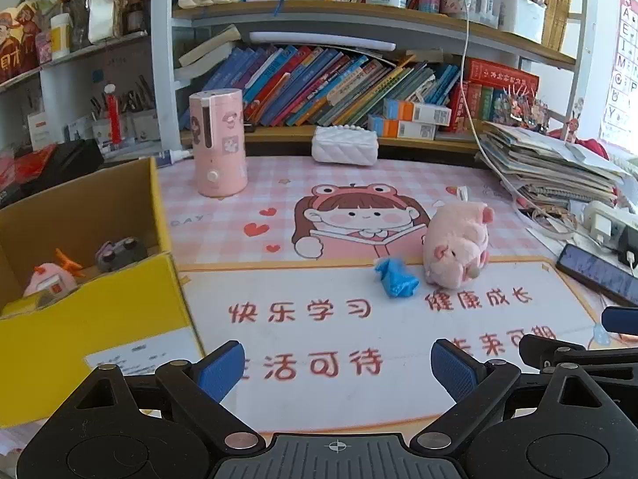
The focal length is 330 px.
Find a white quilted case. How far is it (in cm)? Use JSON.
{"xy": [344, 150], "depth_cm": 57.7}
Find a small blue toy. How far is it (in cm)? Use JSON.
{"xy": [395, 280], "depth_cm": 31.8}
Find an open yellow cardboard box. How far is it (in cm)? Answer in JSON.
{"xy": [74, 327], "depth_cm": 15.6}
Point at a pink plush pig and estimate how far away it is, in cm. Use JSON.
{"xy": [459, 245], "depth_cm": 31.8}
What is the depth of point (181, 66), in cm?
54.9
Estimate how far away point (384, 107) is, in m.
0.649
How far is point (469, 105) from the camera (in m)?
0.690
